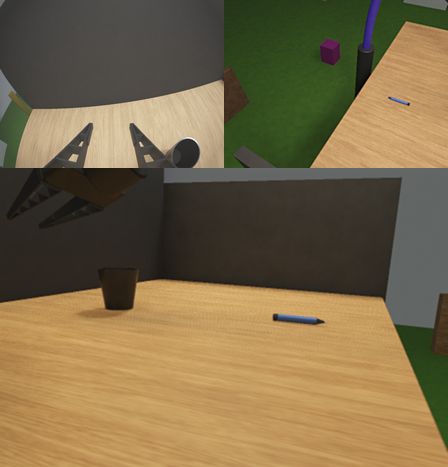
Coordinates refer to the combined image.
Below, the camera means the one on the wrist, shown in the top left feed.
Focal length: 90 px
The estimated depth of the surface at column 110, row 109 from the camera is 31.5 cm.
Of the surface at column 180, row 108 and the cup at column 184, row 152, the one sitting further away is the surface at column 180, row 108.
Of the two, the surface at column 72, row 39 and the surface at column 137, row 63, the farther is the surface at column 137, row 63.
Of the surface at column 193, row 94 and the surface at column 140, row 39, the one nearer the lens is the surface at column 140, row 39.
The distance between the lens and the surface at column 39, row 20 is 12.7 cm.
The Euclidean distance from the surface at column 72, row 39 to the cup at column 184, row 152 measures 39.4 cm.
